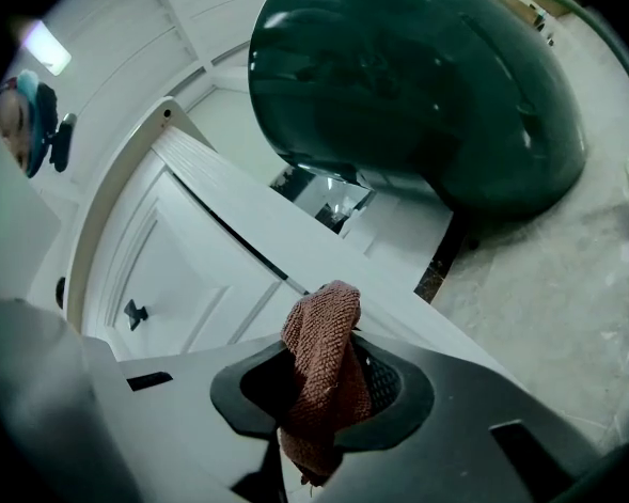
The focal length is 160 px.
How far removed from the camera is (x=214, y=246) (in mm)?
135

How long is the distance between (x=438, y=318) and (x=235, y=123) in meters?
1.561

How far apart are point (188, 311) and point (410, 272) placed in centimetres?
63.7

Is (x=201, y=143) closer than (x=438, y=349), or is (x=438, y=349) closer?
(x=438, y=349)

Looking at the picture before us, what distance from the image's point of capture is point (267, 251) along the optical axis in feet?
0.421

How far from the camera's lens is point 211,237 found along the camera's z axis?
0.446 feet

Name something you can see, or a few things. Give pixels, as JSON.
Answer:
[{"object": "reddish-brown cloth", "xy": [319, 345]}]

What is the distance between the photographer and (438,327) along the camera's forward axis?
0.361 ft

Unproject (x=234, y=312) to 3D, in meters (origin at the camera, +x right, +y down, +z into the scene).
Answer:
(-0.067, 0.050, 0.122)

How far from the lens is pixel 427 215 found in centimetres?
57.4

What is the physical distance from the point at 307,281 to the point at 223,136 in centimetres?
141.4

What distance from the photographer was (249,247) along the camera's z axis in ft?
0.435

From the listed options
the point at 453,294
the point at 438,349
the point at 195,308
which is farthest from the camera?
the point at 453,294

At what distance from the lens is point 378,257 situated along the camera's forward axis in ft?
1.861

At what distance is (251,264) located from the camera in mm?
128

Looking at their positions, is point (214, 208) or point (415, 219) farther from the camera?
point (415, 219)

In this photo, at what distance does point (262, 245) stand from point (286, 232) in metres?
0.023

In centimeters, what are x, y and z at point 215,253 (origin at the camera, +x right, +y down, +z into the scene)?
(-9.0, 0.2, 13.3)
